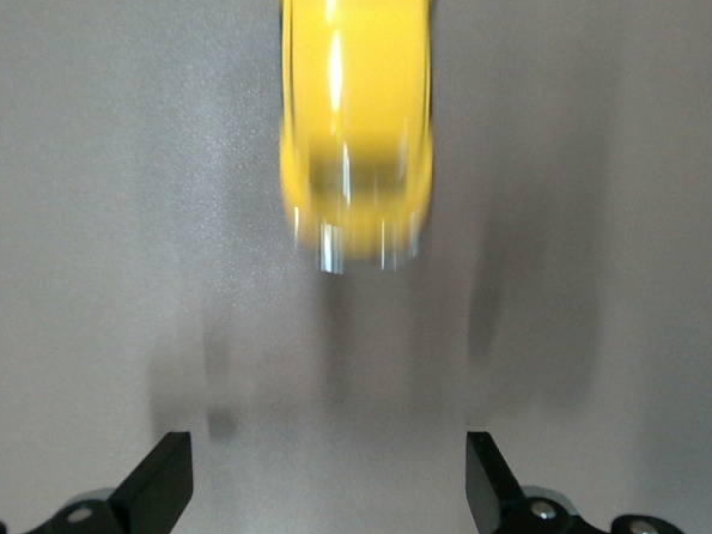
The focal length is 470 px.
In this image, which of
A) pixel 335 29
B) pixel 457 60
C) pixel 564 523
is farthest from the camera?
pixel 457 60

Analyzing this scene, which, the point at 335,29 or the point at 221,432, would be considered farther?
the point at 221,432

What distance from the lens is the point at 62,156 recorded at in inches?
5.89

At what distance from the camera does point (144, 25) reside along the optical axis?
0.473 ft

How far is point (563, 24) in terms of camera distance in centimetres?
14.9

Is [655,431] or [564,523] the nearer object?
[564,523]

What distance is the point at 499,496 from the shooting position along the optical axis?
113mm

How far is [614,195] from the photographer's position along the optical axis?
15.9 centimetres

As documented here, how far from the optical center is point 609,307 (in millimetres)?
166

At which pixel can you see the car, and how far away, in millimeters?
[356,116], 124 millimeters

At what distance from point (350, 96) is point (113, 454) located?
14.8 centimetres

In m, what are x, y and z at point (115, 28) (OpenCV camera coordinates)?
(-0.075, -0.075, 0.144)

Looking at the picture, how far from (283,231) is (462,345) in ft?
0.245

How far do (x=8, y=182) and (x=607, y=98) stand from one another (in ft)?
0.654

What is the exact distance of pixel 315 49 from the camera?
0.123 metres

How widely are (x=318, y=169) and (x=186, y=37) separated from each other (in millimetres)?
64

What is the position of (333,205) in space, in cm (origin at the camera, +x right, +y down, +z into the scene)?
(-0.6, -1.8, 13.2)

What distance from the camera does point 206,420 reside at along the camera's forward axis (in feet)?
0.545
